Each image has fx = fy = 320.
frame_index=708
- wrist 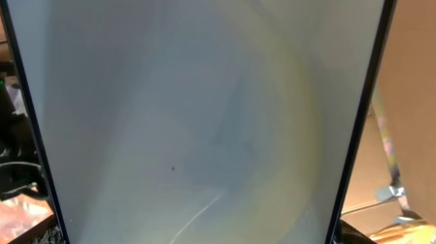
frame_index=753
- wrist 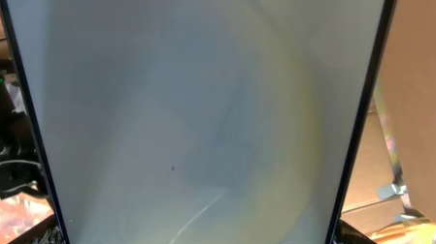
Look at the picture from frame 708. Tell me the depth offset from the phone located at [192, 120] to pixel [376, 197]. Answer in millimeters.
1002

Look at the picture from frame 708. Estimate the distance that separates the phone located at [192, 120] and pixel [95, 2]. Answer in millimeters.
32

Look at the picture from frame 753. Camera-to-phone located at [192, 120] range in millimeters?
73

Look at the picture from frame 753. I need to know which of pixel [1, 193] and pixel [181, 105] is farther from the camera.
pixel [1, 193]

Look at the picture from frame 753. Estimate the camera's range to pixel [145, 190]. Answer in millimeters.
80

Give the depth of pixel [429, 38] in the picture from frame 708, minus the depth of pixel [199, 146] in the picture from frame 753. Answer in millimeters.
563

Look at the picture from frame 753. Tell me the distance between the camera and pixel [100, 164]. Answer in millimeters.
76

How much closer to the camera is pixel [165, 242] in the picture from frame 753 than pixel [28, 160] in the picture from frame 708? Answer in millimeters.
393

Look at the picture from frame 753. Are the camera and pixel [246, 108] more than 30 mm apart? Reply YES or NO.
YES

